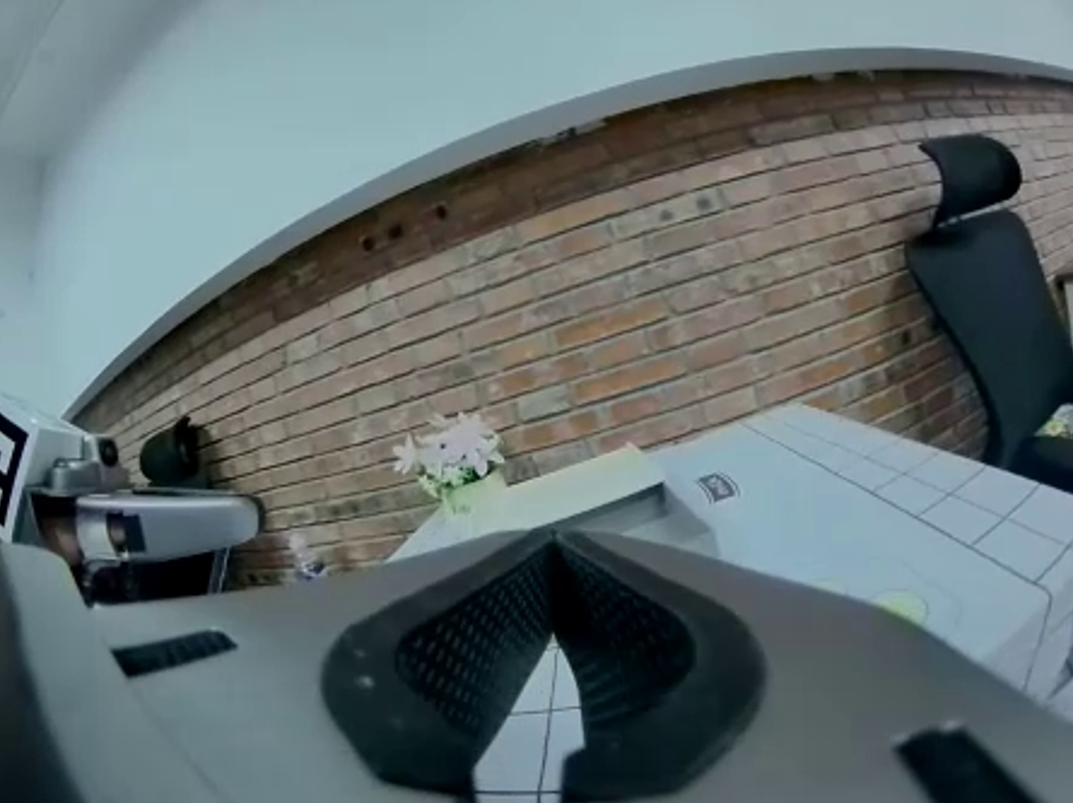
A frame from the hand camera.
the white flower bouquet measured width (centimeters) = 14.9
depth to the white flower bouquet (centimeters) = 58.0
